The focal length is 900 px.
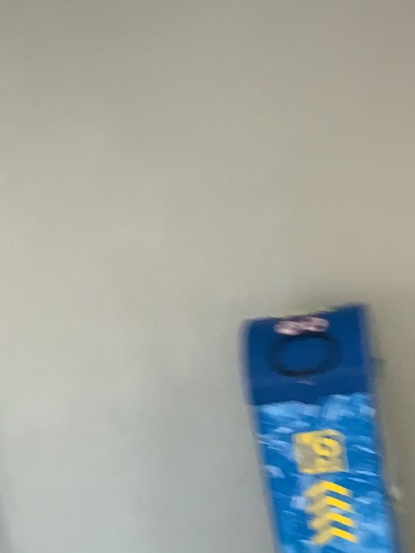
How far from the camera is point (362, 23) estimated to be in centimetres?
299

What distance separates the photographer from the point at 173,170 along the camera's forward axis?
3.24 meters

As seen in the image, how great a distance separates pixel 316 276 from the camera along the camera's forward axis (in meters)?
3.16

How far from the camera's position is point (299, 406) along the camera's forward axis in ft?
8.69

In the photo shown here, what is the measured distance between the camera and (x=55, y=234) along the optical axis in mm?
3394

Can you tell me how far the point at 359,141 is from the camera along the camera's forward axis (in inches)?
120

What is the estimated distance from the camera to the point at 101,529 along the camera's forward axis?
352cm

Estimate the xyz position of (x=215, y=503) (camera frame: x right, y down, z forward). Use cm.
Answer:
(3, 87, 337)

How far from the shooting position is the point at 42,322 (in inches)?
136

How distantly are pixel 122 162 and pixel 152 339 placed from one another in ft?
2.12

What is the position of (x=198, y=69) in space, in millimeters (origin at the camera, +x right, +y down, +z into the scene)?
(-27, -699, 3166)

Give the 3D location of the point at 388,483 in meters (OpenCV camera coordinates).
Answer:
(0.66, 0.75, 3.19)

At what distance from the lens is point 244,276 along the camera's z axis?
3.22 metres
